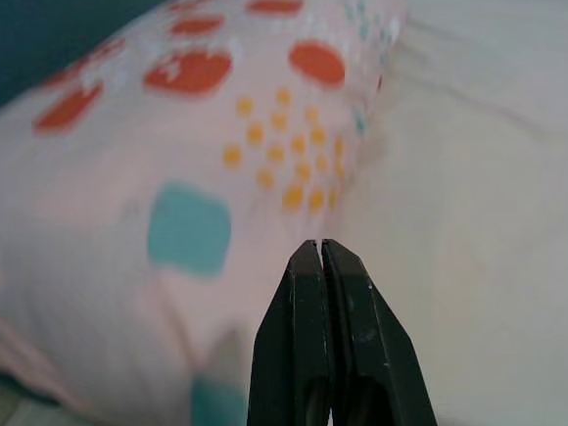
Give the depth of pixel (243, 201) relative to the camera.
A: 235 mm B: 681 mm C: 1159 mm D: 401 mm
A
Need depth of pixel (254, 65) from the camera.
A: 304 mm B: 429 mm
A
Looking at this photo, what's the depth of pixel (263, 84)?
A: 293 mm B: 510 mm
A
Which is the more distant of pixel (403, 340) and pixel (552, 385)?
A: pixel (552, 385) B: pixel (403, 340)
A
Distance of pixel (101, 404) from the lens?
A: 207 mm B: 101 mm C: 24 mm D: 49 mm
A
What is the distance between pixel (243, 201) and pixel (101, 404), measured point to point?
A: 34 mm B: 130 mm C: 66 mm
B
